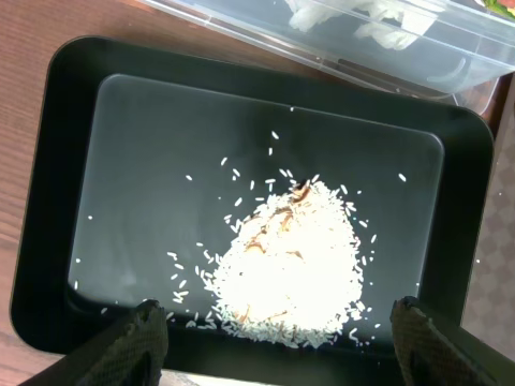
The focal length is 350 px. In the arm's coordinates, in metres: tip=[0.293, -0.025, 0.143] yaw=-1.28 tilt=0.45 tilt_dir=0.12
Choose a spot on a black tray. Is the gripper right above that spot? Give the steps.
Black tray: pixel (152, 112)
Spot straight below the gripper: (257, 239)
Error right in the image ≈ -0.073 m
Error up in the image ≈ 0.089 m
Image right, in the arm's axes = (cos(yaw), sin(yaw)) = (cos(-1.28), sin(-1.28)) = (0.287, -0.958)
Image up, in the arm's axes = (-sin(yaw), cos(yaw)) = (0.958, 0.287)
Move = error right * image right + error up * image up = -0.073 * (0.287, -0.958) + 0.089 * (0.958, 0.287) = (0.064, 0.095) m
Goal = tip + move = (0.293, -0.025) + (0.064, 0.095) = (0.357, 0.070) m
Distance to move = sqrt(0.064^2 + 0.095^2) = 0.115 m
Lined up (within 0.02 m)? 0.115 >= 0.02, so no
